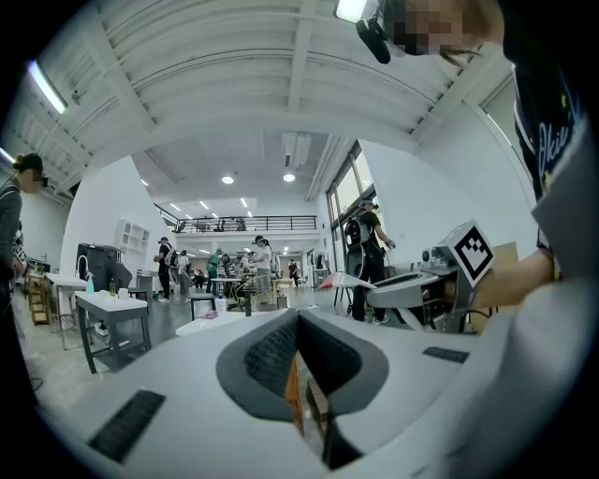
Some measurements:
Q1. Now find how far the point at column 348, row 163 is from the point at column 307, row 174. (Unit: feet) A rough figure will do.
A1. 8 ft

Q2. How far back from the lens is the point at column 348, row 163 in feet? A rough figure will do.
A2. 14 ft

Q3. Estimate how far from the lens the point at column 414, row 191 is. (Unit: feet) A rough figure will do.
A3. 6 ft

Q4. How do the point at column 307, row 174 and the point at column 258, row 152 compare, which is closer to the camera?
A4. the point at column 258, row 152

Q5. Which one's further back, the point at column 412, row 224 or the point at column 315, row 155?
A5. the point at column 315, row 155

